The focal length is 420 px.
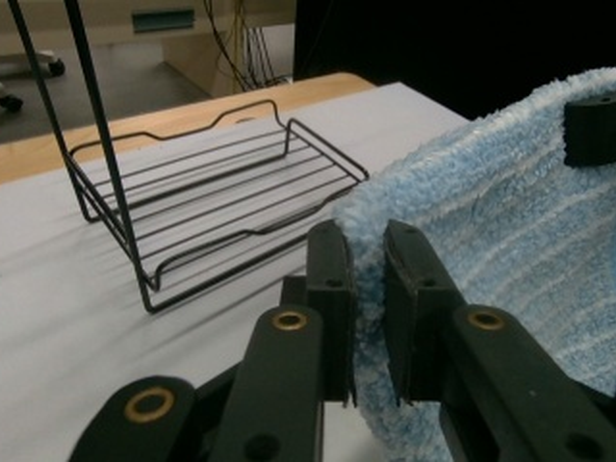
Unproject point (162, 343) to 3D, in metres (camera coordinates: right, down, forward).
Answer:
(-0.090, 0.070, 0.261)

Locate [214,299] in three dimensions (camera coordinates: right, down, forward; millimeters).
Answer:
(-64, 47, 291)

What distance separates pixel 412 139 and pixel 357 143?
2.92 inches

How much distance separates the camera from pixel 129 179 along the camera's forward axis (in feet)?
1.237

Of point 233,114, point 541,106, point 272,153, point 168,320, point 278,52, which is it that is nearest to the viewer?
point 541,106

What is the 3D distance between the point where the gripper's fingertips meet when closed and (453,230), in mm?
30

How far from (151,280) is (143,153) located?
0.174 metres

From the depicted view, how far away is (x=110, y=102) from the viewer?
169.5cm

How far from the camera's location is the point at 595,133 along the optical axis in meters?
0.136

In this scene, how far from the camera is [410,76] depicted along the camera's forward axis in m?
1.356

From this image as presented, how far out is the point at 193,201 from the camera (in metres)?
0.366

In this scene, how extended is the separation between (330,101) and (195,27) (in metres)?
1.157

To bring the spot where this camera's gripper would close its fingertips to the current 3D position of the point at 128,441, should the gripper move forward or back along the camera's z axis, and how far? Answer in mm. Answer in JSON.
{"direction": "back", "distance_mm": 61}

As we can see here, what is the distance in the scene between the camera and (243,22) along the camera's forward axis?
1564 millimetres

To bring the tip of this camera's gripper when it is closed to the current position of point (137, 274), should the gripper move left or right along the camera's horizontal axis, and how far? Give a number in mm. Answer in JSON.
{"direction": "left", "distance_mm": 113}

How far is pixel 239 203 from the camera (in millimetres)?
373

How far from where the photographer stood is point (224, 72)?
1.712m

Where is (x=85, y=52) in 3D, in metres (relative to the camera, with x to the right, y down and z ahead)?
(-0.087, -0.070, 0.165)

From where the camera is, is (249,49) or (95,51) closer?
(249,49)

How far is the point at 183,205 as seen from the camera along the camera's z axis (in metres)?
0.362

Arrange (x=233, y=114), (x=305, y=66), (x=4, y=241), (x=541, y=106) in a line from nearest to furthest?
(x=541, y=106), (x=4, y=241), (x=233, y=114), (x=305, y=66)

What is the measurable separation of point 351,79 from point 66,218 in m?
0.467

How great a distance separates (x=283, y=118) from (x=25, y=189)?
27.4cm

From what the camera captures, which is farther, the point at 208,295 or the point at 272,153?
the point at 272,153

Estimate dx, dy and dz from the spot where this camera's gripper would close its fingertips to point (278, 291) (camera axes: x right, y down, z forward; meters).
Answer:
(-0.034, 0.036, 0.189)

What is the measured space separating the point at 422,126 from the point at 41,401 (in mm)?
480
